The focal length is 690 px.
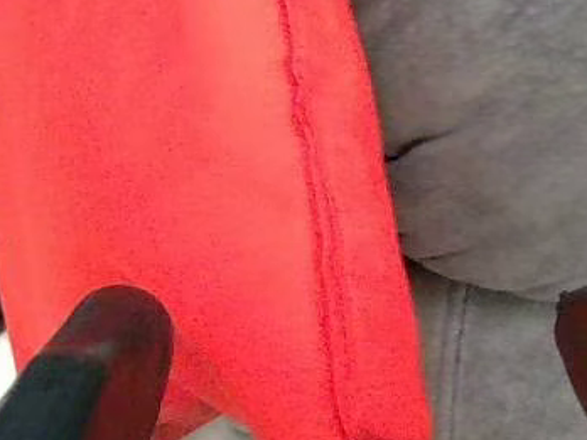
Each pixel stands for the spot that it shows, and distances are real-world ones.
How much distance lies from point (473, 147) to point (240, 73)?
0.055 m

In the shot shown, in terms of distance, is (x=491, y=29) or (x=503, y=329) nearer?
(x=491, y=29)

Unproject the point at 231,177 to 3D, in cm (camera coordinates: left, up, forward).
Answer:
(1.4, 0.9, 15.6)

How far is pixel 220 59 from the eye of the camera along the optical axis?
16.1 centimetres

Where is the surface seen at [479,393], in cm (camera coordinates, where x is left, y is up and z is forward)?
(-5.8, -5.4, 21.3)

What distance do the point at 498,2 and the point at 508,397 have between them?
0.400 ft

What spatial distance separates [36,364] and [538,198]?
0.410 feet

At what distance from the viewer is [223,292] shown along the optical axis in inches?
6.10

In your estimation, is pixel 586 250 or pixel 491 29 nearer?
pixel 491 29

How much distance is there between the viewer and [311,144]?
0.148m

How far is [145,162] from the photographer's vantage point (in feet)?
0.583

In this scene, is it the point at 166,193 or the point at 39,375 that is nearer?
the point at 39,375

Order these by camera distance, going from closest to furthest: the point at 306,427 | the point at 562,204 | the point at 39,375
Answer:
1. the point at 39,375
2. the point at 306,427
3. the point at 562,204

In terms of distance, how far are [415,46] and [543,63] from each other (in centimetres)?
2.6

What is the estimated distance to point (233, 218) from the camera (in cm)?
15.5

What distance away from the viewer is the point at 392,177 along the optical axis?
6.34 inches

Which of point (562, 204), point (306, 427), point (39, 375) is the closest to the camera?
point (39, 375)

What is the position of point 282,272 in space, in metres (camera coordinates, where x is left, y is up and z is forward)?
(0.002, -0.011, 0.144)

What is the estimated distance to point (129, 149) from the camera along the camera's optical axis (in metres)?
0.185

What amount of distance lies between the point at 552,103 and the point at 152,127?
95 millimetres

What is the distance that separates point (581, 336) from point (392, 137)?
0.068 m

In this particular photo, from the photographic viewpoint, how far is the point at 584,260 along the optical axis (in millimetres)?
177

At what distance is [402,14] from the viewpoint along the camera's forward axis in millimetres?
145
